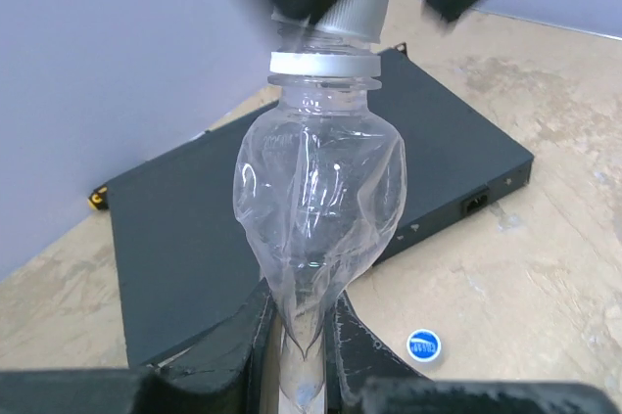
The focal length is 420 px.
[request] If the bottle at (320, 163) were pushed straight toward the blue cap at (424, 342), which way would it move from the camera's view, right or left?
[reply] right
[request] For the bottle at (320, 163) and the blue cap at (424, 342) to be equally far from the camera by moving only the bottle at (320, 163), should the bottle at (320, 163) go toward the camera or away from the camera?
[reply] away from the camera
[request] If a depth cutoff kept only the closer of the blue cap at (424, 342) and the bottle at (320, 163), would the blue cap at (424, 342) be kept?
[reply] no
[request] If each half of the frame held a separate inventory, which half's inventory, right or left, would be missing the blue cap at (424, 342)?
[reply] left
